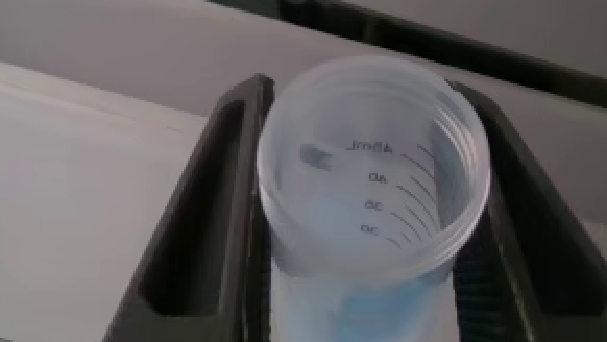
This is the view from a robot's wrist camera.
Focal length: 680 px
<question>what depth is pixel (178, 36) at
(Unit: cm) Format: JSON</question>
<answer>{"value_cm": 110.9}</answer>
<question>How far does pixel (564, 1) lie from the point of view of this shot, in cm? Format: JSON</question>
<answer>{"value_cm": 157.6}</answer>
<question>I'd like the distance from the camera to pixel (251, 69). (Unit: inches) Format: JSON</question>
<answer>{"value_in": 43.9}</answer>
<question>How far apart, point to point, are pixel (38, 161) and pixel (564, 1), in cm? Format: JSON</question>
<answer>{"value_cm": 123.8}</answer>
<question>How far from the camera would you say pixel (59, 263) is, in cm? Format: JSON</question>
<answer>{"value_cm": 99.4}</answer>
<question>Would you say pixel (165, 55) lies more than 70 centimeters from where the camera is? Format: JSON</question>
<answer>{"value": true}</answer>
